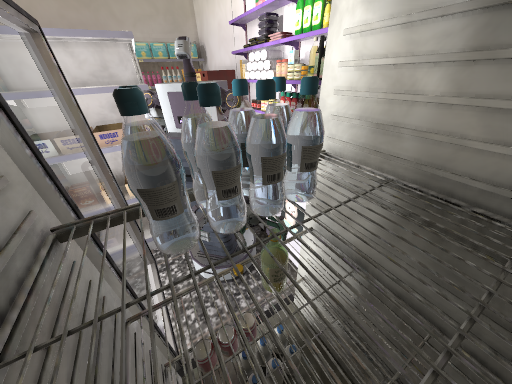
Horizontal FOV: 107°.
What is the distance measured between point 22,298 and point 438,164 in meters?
0.650

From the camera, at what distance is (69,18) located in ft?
8.939

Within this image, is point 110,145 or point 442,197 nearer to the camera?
point 442,197

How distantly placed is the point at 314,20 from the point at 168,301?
171.8cm

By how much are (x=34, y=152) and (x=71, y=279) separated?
23.3cm

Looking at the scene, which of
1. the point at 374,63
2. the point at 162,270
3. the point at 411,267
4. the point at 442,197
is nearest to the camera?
the point at 442,197

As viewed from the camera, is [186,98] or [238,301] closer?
[186,98]

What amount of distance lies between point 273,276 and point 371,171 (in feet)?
1.163

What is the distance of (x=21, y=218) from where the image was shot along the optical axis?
27.1cm

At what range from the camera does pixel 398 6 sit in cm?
33.7

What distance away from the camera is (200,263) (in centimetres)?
149.9

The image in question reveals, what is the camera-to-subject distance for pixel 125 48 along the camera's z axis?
1556mm

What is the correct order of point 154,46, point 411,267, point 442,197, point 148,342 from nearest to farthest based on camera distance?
point 442,197 → point 411,267 → point 148,342 → point 154,46

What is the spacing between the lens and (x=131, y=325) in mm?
516

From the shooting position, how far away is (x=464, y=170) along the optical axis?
327mm

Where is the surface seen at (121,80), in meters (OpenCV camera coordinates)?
(-1.156, -0.958, 1.630)

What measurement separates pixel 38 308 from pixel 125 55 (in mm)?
2011

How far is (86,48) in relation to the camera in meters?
1.450

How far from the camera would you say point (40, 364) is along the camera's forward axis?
8.89 inches

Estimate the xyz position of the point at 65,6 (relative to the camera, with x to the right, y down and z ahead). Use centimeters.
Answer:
(-267.4, -260.4, 266.2)

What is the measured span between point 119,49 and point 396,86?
6.711 ft

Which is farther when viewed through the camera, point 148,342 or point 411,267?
point 148,342

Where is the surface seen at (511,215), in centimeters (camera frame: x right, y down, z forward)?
(39.9, 3.7, 29.6)
